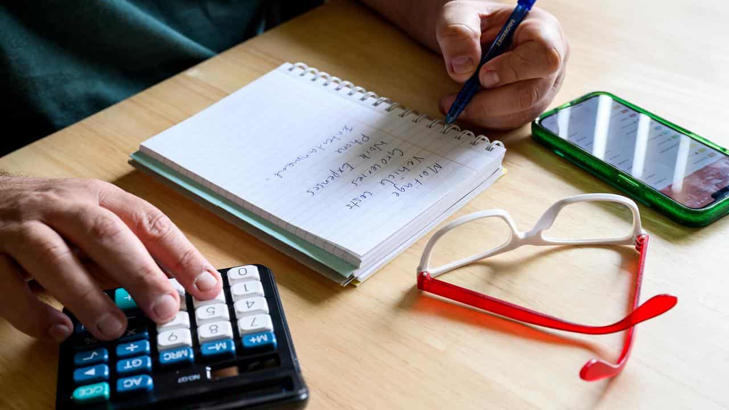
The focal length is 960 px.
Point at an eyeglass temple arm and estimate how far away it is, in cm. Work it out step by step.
Pixel: (660, 307)
Edge pixels: (600, 378), (648, 237)
Span in pixels = √((648 − 600)² + (378 − 237)²) = 149 px
True span ≈ 8.4 cm
Depth = focal length × true span ÷ span in pixels = 960 × 8.4 ÷ 149 = 54.1 cm
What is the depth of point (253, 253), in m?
0.637
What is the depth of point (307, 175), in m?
0.676
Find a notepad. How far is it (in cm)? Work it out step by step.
Pixel: (323, 168)
Edge pixels: (139, 147), (492, 182)
Span in pixels = √((492 − 139)² + (182 − 147)²) = 355 px
True span ≈ 25.3 cm
Depth = focal length × true span ÷ span in pixels = 960 × 25.3 ÷ 355 = 68.4 cm
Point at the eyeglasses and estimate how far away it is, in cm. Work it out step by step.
Pixel: (540, 239)
Edge pixels: (424, 250), (674, 303)
Span in pixels = √((674 − 424)² + (303 − 250)²) = 256 px
True span ≈ 15.5 cm
Depth = focal length × true span ÷ span in pixels = 960 × 15.5 ÷ 256 = 58.1 cm
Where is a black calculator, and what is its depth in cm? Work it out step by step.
Pixel: (189, 355)
Edge pixels: (60, 374), (289, 337)
Span in pixels = √((289 − 60)² + (374 − 337)²) = 232 px
True span ≈ 13.0 cm
Depth = focal length × true span ÷ span in pixels = 960 × 13.0 ÷ 232 = 53.8 cm
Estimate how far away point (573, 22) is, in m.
0.895
